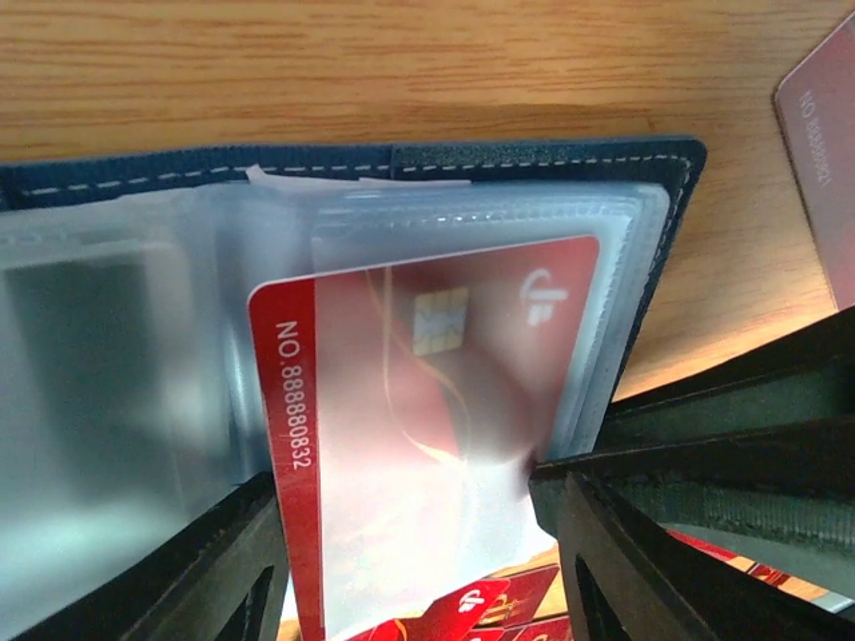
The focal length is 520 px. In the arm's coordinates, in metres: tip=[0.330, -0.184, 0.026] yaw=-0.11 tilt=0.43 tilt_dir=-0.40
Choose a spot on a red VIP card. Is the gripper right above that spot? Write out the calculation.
Red VIP card: pixel (414, 377)
Spot straight below the gripper: (421, 490)
Gap right in the picture ≈ -0.001 m
Gap up in the picture ≈ 0.028 m
Picture right, in the arm's axes = (cos(yaw), sin(yaw)) = (cos(-0.11), sin(-0.11)) = (0.994, -0.110)
Picture up, in the arm's axes = (-sin(yaw), cos(yaw)) = (0.110, 0.994)
Move = gap right * picture right + gap up * picture up = -0.001 * (0.994, -0.110) + 0.028 * (0.110, 0.994) = (0.002, 0.028) m
New position = tip + move = (0.330, -0.184) + (0.002, 0.028) = (0.332, -0.156) m
Length of the move = sqrt(0.002^2 + 0.028^2) = 0.028 m
Lined up (within 0.02 m)? 0.028 >= 0.02, so no
